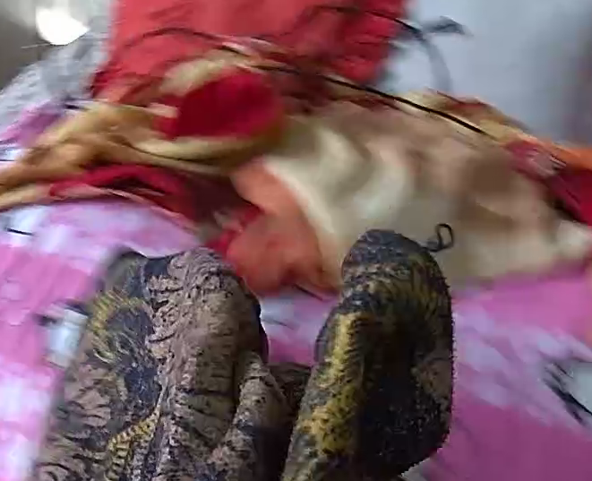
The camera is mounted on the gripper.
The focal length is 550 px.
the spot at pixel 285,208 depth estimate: 12.3 inches.
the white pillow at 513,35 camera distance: 23.0 inches.
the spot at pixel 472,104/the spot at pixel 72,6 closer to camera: The spot at pixel 472,104.
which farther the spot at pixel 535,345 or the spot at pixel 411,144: The spot at pixel 411,144.
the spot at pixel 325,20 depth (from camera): 23.8 inches.
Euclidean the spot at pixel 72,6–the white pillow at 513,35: 43.2 inches.
